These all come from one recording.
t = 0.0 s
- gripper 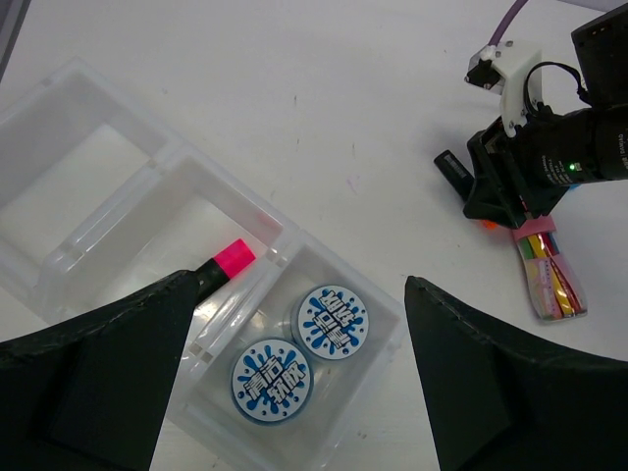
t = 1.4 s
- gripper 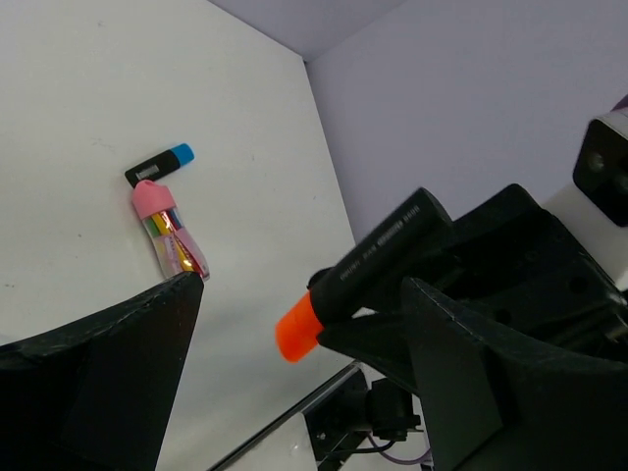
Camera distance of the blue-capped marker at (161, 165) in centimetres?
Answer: 47.8 centimetres.
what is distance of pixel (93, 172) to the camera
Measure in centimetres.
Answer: 41.4 centimetres.
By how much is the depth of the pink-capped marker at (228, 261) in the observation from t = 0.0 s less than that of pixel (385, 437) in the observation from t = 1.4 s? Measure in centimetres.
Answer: 21.7 centimetres.
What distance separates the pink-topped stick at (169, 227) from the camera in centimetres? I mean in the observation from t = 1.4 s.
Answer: 43.4 centimetres.
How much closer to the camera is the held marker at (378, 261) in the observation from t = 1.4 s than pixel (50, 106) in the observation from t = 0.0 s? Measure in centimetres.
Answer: 15.6 centimetres.
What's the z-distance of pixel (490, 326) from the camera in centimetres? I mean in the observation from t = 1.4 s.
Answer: 9.2 centimetres.
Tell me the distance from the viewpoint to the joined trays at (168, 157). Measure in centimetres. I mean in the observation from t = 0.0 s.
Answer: 31.2 centimetres.
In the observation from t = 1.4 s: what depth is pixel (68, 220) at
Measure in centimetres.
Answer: 37.9 centimetres.
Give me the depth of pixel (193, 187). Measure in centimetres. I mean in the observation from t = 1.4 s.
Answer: 52.8 centimetres.
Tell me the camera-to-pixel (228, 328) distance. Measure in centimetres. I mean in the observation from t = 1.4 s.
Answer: 51.2 centimetres.
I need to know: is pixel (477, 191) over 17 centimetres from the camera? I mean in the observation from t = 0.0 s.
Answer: Yes.
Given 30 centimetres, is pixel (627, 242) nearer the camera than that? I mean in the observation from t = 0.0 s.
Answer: No.
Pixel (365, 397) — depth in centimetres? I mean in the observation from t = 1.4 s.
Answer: 61.4 centimetres.
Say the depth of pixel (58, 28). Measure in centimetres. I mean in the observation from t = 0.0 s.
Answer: 40.9 centimetres.
